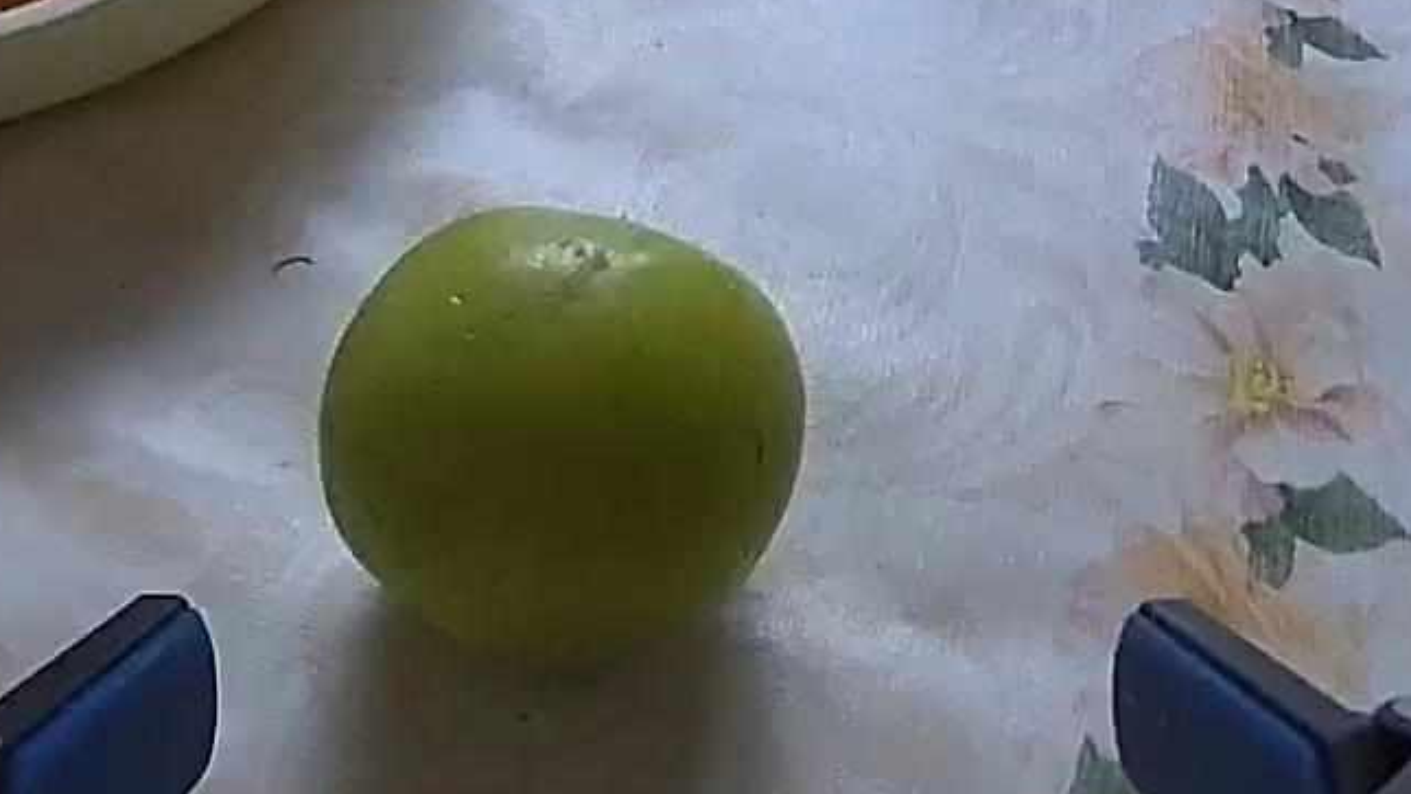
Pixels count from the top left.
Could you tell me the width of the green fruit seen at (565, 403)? 51 mm
